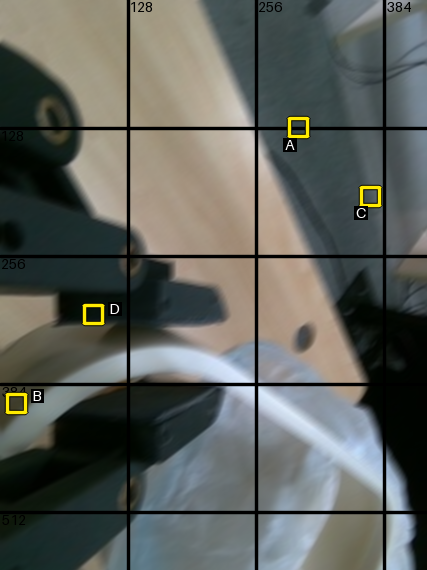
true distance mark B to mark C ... 1.99 m
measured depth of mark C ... 1.85 m
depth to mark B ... 0.07 m
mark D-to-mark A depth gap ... 1.42 m
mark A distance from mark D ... 1.57 m
